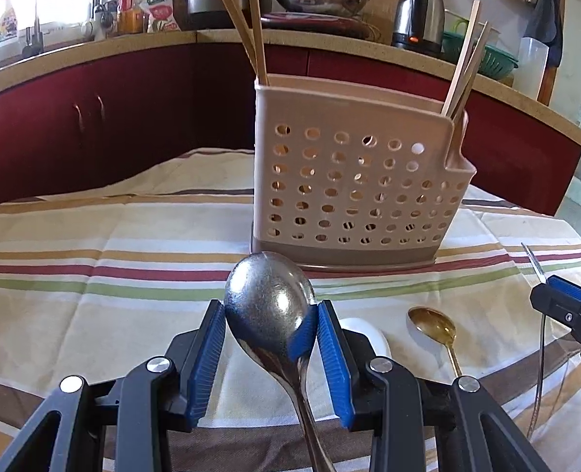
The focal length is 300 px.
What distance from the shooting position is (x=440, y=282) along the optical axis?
0.257 m

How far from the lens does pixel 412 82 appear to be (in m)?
0.562

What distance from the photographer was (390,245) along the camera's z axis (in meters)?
0.249

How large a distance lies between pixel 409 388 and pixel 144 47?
0.800m

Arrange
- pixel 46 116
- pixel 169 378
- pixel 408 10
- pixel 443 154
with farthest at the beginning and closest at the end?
1. pixel 408 10
2. pixel 46 116
3. pixel 443 154
4. pixel 169 378

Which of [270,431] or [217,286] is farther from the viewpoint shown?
[217,286]

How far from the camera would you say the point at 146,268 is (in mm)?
232

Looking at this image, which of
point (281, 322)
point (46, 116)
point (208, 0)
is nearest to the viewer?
point (281, 322)

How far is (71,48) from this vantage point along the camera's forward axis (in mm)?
387

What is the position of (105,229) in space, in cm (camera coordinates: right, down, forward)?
(-19.0, -0.6, 26.5)

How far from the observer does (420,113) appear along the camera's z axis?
17.1 centimetres

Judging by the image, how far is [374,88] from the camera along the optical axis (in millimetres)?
219

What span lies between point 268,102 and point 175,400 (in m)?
0.164

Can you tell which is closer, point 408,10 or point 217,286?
point 217,286

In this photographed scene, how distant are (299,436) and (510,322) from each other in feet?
0.733

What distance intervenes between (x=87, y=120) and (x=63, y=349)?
55.9cm

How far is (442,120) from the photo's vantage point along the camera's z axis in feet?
0.573

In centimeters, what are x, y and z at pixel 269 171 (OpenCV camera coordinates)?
(-1.4, -4.5, 20.3)

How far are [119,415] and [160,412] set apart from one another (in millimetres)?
12

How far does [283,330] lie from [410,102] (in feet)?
0.712

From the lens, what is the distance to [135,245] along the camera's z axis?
9.95 inches

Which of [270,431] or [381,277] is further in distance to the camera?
[381,277]

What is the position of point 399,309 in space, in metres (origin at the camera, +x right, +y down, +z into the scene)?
(0.090, 0.060, 0.229)
